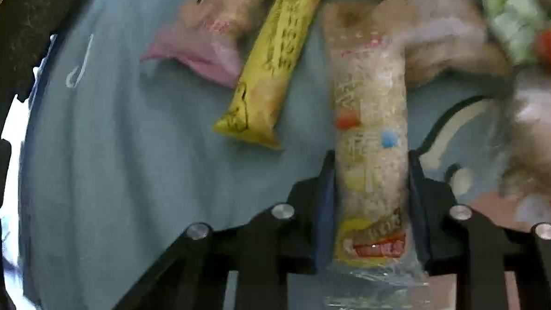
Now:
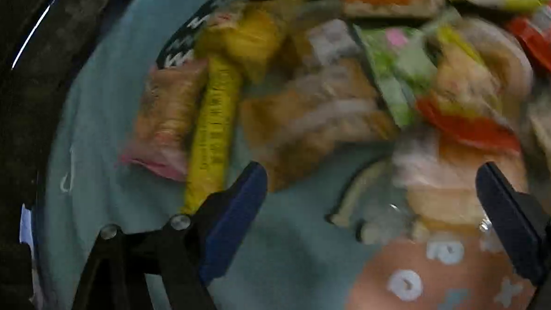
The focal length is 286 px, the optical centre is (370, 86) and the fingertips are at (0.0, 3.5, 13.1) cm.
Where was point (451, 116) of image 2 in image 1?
out of view
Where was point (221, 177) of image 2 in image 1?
[284, 85]
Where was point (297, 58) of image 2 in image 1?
out of view
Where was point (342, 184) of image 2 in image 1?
[433, 121]
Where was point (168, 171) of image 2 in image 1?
[214, 70]
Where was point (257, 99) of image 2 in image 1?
[346, 5]
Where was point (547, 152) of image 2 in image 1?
out of view
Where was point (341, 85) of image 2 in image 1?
[456, 6]
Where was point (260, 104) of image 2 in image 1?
[353, 10]
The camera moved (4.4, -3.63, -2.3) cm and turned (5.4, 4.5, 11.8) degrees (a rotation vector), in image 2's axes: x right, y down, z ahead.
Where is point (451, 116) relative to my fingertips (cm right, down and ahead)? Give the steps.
Match in image 1: out of view, so can't triangulate
Depth: about 14.6 cm
Right of the camera: about 4.3 cm
Down from the camera: about 1.6 cm
Offset = (right, down, depth) - fingertips = (4.3, 1.6, 14.6) - (0.0, 3.5, 13.1) = (4.3, -1.9, 1.5) cm
Is that point where the fingertips would close? no
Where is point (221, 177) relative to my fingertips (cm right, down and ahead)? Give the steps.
Match in image 1: (284, 85)
Lens distortion: too large to triangulate
Depth: about 16.0 cm
Right of the camera: about -9.6 cm
Down from the camera: about 5.9 cm
Offset = (right, down, depth) - fingertips = (-9.6, 5.9, 16.0) - (0.0, 3.5, 13.1) = (-9.6, 2.4, 2.9) cm
Is that point where the fingertips would close? no
